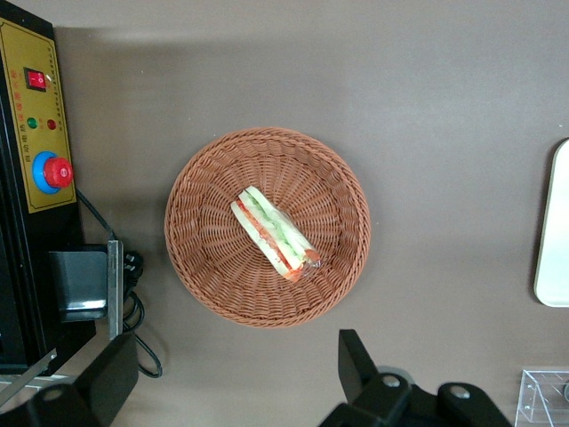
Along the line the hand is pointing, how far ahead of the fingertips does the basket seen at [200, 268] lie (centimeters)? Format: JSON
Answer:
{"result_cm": 35.8}
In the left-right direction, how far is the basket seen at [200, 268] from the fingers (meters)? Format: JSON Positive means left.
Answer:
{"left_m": 0.119}
